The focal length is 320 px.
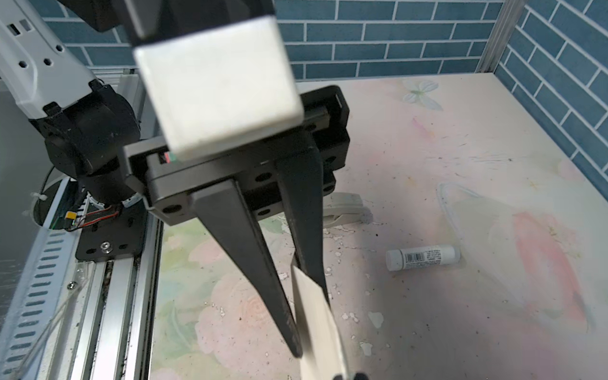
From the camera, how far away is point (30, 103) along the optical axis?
0.35m

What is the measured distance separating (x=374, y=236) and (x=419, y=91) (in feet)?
1.25

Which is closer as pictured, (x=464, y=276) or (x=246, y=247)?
(x=246, y=247)

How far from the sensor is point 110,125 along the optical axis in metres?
0.40

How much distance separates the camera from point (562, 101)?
0.60m

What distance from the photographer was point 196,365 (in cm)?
35.2

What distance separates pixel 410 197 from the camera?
1.634ft

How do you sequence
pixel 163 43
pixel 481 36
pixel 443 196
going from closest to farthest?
1. pixel 163 43
2. pixel 443 196
3. pixel 481 36

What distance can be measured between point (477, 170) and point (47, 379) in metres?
0.62

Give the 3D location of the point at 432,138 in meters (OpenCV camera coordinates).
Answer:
(0.247, -0.090, 0.589)

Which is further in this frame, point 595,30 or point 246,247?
point 595,30

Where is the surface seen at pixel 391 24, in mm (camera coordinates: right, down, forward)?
(193, -332, 695)

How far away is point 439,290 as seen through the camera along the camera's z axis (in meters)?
0.40

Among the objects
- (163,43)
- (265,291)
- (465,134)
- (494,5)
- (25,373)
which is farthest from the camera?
(494,5)

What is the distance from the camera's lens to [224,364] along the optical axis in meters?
0.35

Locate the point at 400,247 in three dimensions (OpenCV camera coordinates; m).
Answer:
(0.139, 0.076, 0.440)

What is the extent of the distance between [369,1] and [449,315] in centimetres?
57.4

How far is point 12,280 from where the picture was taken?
0.42m

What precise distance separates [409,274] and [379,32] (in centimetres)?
51.5

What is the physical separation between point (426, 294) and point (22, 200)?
551 mm

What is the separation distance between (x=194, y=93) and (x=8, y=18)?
1.213 feet

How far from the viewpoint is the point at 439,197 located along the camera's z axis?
49.6 centimetres

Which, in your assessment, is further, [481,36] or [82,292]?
[481,36]
